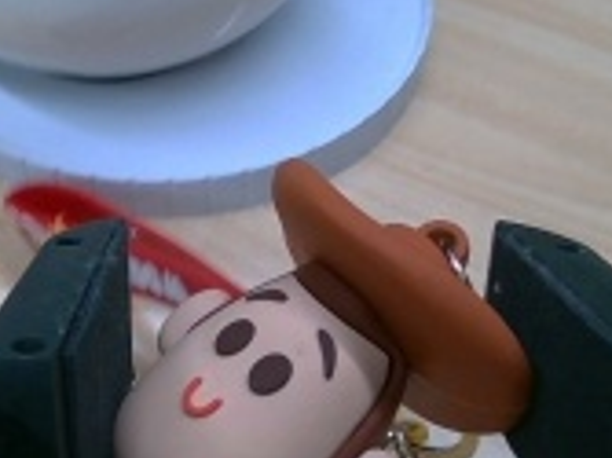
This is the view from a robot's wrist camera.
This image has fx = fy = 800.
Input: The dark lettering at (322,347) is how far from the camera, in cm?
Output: This photo doesn't show any dark lettering.
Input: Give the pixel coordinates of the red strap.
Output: (155,254)
